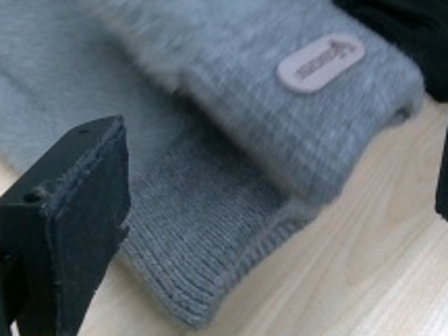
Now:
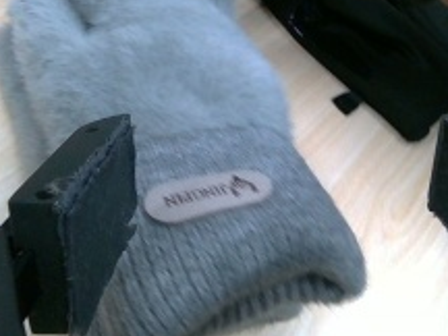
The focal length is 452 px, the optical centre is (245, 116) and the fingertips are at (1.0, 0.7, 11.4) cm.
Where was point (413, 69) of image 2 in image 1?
[441, 40]
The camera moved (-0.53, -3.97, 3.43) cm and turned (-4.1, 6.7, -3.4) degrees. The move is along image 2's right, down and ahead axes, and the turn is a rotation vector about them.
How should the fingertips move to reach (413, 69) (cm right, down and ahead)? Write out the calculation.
In image 1: (441, 40)
Lens distortion: small
Corrected for the turn = (441, 40) rotated by (4.1, -6.7, 3.4) degrees = (388, 20)
Parallax in y = 20 - 69 = -49 px
Pixels from centre = 20 - 116 = -96 px
Depth = (focal length * move down - pixels from centre * move ahead) / parallax = (452 * (-3.97) - (-96) * 3.43) / (-49) = (-1794.44 - (-329.28)) / (-49) = -1465.16 / (-49) = 29.9 cm
Right of the camera = (x - centre x) * depth / focal length = (413 - 245) * 29.9 / 452 = 11.1 cm
Down from the camera = (y - centre y) * depth / focal length = (69 - 116) * 29.9 / 452 = -3.1 cm
From the fingertips = (right, down, depth) - fingertips = (11.1, -3.1, 29.9) - (1.0, 0.7, 11.4) = (10.1, -3.8, 18.5) cm
Between the fingers? no
